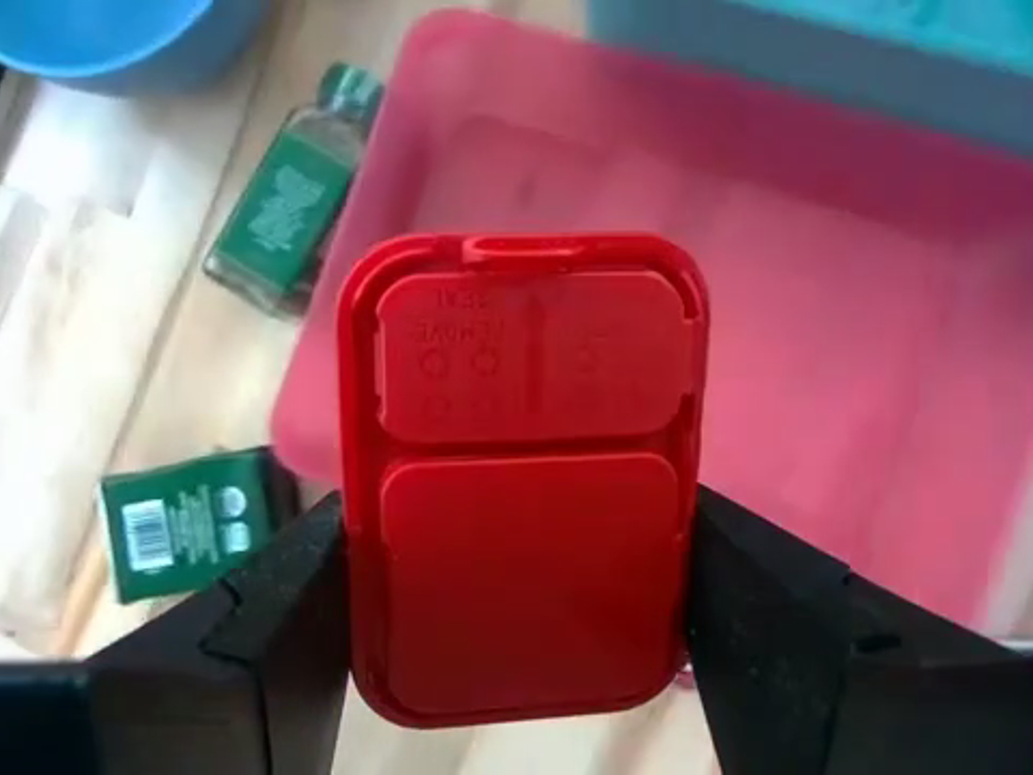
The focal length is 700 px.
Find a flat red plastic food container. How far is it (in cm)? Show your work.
Position in the image: (526, 474)
Endpoints: (520, 233), (520, 720)
Apparent span = 720 − 233 = 487 px
True span ≈ 6.5 cm
Distance = focal length × true span ÷ apparent span = 700 × 6.5 ÷ 487 = 9.3 cm
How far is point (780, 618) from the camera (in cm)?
7.1
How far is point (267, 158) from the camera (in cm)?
29.2
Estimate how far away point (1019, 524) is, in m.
0.285
